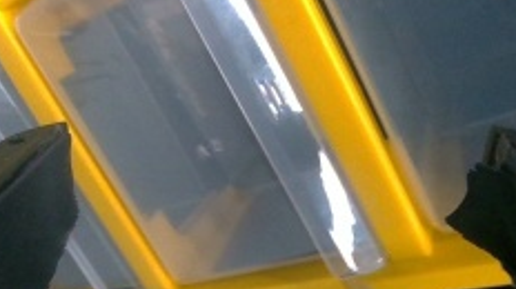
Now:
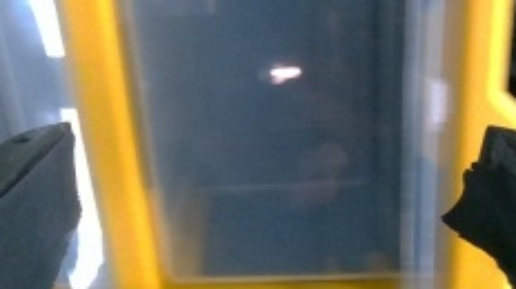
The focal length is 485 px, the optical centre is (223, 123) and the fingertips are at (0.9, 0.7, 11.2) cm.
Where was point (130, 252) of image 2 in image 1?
[385, 209]
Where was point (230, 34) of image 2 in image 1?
out of view
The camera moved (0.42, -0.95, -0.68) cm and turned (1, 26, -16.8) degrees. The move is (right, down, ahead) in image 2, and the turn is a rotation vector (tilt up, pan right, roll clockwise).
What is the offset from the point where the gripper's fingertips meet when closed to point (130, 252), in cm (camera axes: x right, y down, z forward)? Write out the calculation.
In image 1: (385, 209)
Lens distortion: small
Corrected for the turn = (385, 209) rotated by (-1, -26, 16.8) degrees = (130, 225)
Parallax in y = 225 - 252 = -27 px
Pixels from centre = 225 - 123 = 102 px
Depth = (focal length × move down - pixels from centre × move ahead) / parallax = (485 × (-0.95) - 102 × (-0.68)) / (-27) = (-460.75 - (-69.36)) / (-27) = -391.39 / (-27) = 14.5 cm
Right of the camera = (x - centre x) × depth / focal length = (130 - 223) × 14.5 / 485 = -2.8 cm
Down from the camera = (y - centre y) × depth / focal length = (252 - 123) × 14.5 / 485 = 3.9 cm
From the fingertips = (right, down, depth) - fingertips = (-2.8, 3.9, 14.5) - (0.9, 0.7, 11.2) = (-3.7, 3.2, 3.3) cm
Between the fingers? no
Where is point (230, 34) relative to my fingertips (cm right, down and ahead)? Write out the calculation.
In image 1: out of view, so can't triangulate
Depth ≈ 12.5 cm
Right of the camera = (x - centre x) × depth / focal length = (230 - 223) × 12.5 / 485 = 0.2 cm
Down from the camera = (y - centre y) × depth / focal length = (34 - 123) × 12.5 / 485 = -2.3 cm
From the fingertips = (right, down, depth) - fingertips = (0.2, -2.3, 12.5) - (0.9, 0.7, 11.2) = (-0.7, -3.0, 1.3) cm
Between the fingers? no
